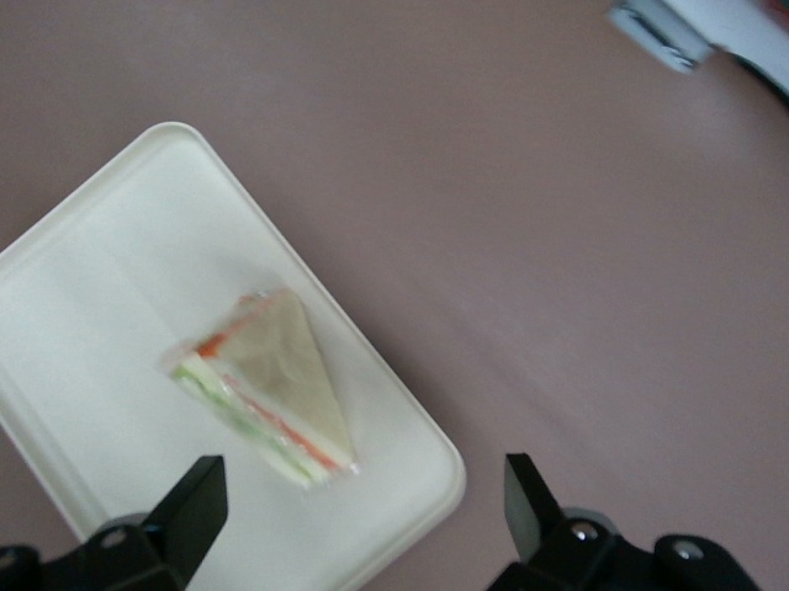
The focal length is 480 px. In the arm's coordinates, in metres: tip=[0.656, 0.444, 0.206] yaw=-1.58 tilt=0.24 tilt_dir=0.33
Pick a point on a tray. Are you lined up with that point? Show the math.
Tray: at (112, 296)
Where the gripper would land: (411, 392)
Gap right in the image ≈ -0.242 m
Gap up in the image ≈ 0.079 m
Image right, in the arm's axes = (cos(yaw), sin(yaw)) = (cos(-1.58), sin(-1.58)) = (-0.009, -1.000)
Image up, in the arm's axes = (-sin(yaw), cos(yaw)) = (1.000, -0.009)
Move = gap right × image right + gap up × image up = -0.242 × (-0.009, -1.000) + 0.079 × (1.000, -0.009) = (0.081, 0.241) m
Goal = tip + move = (0.656, 0.444) + (0.081, 0.241) = (0.737, 0.685) m
Distance to move = √(0.081² + 0.241²) = 0.254 m
Lined up (within 0.02 m)? 0.254 ≥ 0.02, so no
